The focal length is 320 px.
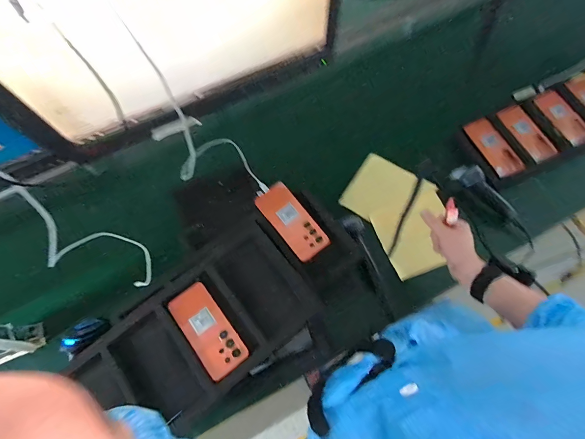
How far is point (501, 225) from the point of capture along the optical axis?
0.803 metres

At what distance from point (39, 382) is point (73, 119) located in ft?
1.089

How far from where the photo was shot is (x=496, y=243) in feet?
2.749

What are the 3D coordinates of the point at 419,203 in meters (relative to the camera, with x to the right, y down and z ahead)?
(0.342, -0.043, 0.864)

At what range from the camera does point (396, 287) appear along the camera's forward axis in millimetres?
728

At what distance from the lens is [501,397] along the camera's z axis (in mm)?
278

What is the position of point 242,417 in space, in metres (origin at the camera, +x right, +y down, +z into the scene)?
(-0.120, 0.473, 0.768)

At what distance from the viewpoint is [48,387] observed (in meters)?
0.108

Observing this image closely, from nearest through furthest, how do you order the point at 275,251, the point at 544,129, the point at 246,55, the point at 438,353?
the point at 438,353 < the point at 246,55 < the point at 275,251 < the point at 544,129

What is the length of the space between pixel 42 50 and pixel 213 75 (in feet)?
0.606

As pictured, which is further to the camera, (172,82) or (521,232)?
(521,232)

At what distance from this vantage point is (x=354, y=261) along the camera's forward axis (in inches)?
28.79

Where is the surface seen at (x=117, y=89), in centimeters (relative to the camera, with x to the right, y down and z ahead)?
(-19.5, -14.4, 35.8)

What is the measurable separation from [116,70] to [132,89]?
0.024 metres

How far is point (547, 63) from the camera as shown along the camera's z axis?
0.923 m

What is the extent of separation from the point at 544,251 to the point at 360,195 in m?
1.179

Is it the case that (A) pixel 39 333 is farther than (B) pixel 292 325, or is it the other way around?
(A) pixel 39 333

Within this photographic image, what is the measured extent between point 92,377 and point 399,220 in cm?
76.5

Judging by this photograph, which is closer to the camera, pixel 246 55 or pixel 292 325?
pixel 246 55

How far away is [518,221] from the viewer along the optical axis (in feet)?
2.539

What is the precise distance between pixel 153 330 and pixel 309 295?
301 millimetres

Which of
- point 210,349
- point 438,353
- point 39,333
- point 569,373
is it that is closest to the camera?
point 569,373

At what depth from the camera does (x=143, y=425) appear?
22.9 centimetres
